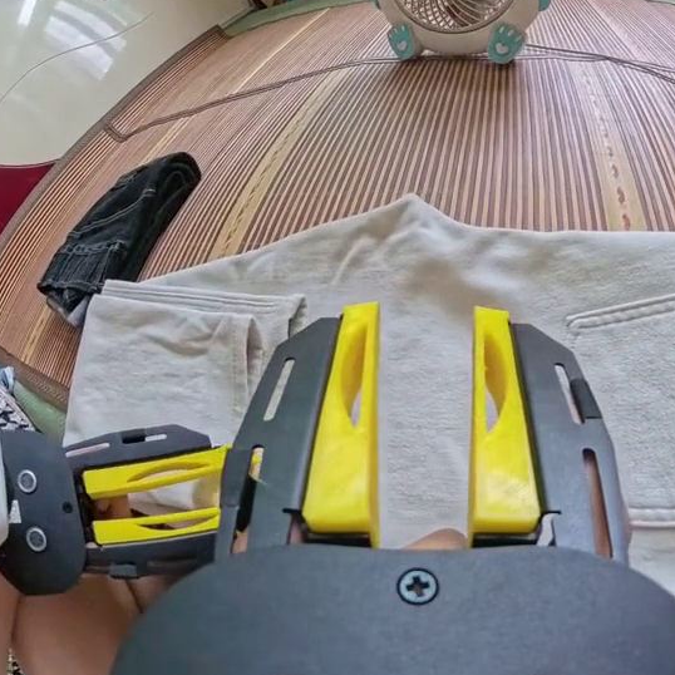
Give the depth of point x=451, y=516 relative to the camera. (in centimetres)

23.4

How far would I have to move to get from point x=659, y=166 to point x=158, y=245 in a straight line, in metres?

0.734

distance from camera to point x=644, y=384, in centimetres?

18.1

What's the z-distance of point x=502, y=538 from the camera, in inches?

2.2

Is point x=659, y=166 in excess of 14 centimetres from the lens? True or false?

True.

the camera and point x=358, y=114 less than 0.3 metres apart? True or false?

False.

